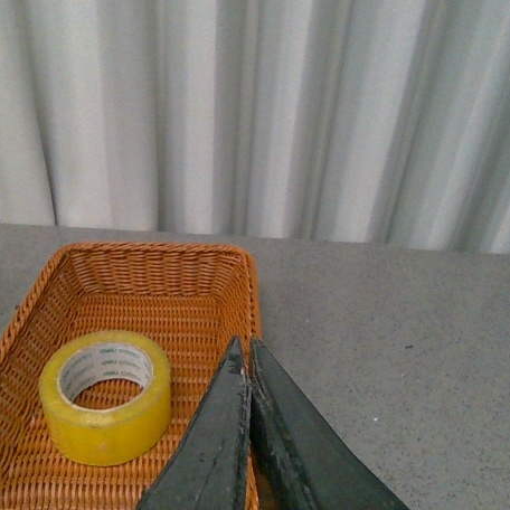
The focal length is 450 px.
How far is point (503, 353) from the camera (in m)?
0.496
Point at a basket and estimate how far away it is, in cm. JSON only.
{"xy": [185, 294], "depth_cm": 56.4}
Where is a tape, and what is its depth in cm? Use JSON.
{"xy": [112, 436], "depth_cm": 34.1}
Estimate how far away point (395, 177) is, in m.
0.678
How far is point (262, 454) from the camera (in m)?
0.078
